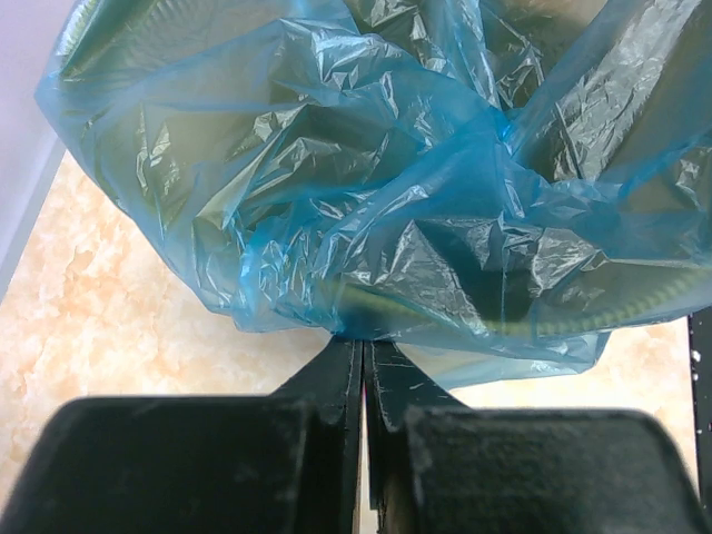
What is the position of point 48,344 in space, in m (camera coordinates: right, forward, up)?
(-0.336, 0.460, -0.082)

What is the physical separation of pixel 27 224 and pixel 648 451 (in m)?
0.66

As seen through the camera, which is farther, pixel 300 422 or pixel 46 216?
pixel 46 216

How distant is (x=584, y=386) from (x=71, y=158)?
62.9cm

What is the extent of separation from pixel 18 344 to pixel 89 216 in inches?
6.21

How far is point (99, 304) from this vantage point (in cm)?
46.7

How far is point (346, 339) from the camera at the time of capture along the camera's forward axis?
4.54 inches

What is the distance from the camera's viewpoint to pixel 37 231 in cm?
50.8

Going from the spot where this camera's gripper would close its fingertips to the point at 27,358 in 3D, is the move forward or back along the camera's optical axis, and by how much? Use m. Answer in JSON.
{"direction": "forward", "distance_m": 0.309}

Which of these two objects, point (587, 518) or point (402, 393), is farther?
point (402, 393)

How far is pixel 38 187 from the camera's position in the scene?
539 millimetres

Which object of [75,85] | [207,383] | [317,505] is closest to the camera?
[317,505]

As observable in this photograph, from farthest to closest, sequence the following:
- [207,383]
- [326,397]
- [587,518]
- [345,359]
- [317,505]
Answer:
[207,383] → [345,359] → [326,397] → [317,505] → [587,518]

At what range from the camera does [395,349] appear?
10.8cm

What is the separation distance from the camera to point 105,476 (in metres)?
0.03

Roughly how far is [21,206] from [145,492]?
2.131 ft

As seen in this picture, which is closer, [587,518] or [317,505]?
[587,518]

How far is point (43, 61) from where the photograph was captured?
1.786 feet

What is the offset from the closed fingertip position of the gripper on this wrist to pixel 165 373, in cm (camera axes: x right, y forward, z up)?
(-19.8, 28.4, -8.7)

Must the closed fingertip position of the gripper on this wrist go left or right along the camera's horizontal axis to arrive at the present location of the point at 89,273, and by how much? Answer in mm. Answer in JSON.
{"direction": "left", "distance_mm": 305}

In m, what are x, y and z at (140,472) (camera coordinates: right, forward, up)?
(-0.016, 0.031, -0.015)

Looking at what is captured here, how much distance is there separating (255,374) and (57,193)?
0.35 m

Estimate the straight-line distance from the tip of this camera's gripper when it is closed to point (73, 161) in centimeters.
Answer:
54.8

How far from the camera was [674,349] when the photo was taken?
1.246ft

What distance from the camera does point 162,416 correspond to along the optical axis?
3.4 cm

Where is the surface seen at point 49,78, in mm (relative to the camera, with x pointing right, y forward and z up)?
(-125, 172, 76)

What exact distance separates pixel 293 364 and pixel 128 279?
0.695 feet
